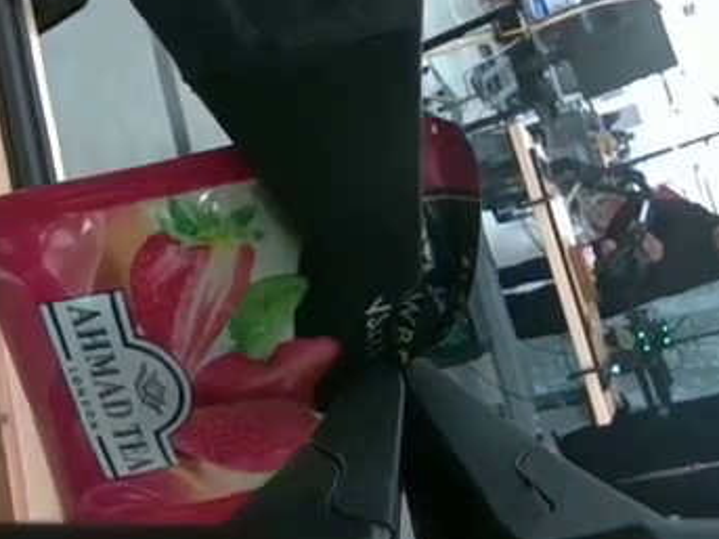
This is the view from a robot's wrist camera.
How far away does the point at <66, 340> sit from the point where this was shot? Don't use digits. one hundred two millimetres
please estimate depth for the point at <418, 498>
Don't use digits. ninety millimetres
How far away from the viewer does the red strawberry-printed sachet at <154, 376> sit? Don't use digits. one hundred four millimetres
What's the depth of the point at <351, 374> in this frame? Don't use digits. one hundred six millimetres
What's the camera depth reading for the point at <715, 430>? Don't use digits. three thousand four hundred four millimetres
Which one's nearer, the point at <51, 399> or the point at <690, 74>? the point at <51, 399>
